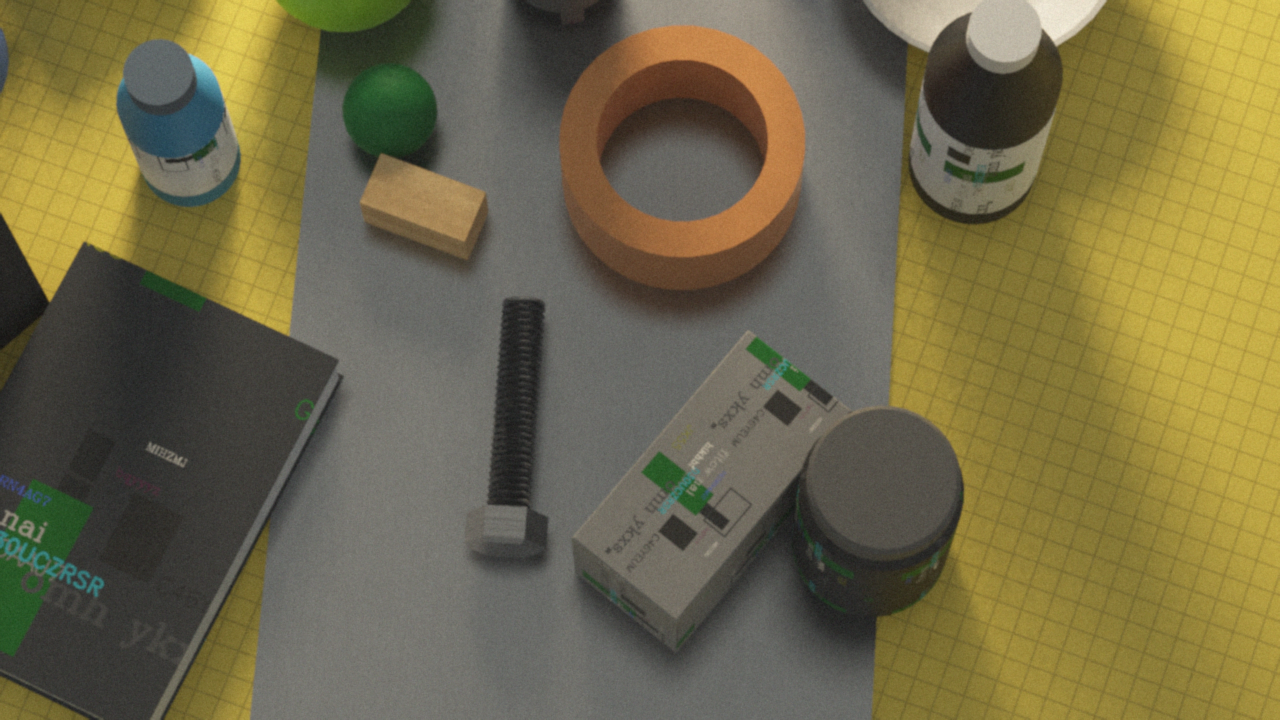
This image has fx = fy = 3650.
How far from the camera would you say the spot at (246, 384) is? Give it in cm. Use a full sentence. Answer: The spot at (246, 384) lies at roughly 160 centimetres from the camera.
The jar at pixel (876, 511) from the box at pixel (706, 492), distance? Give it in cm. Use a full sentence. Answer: The real-world distance between the jar at pixel (876, 511) and the box at pixel (706, 492) is approximately 9 centimetres.
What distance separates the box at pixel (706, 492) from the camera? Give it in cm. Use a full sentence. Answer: The range from the camera to the box at pixel (706, 492) is 155 centimetres.
